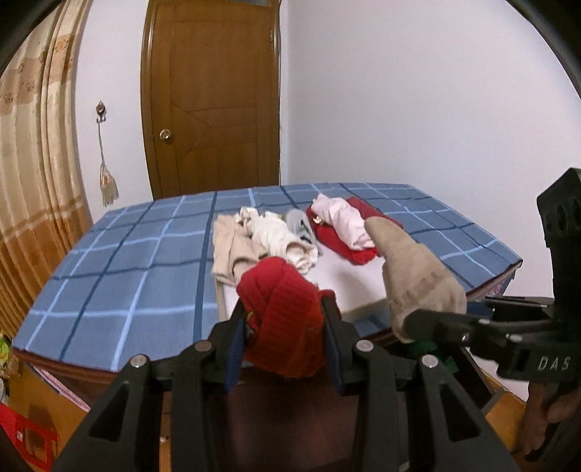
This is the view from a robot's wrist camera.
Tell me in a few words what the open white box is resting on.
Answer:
The blue checked table
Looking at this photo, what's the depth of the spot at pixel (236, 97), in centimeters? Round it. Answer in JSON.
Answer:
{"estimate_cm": 115}
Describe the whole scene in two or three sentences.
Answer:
A black gripper holds a crumpled red cloth in front of a table with a blue checked cover. On the table is an open white box with beige, white, grey and red cloth items in it. A wooden door, pale walls and a beige curtain are in the background.
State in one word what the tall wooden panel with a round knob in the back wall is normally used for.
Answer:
Entry
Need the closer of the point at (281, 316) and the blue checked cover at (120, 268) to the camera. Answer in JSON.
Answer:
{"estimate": "point at (281, 316)"}
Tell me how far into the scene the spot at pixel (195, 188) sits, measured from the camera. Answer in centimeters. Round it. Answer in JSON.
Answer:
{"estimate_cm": 130}
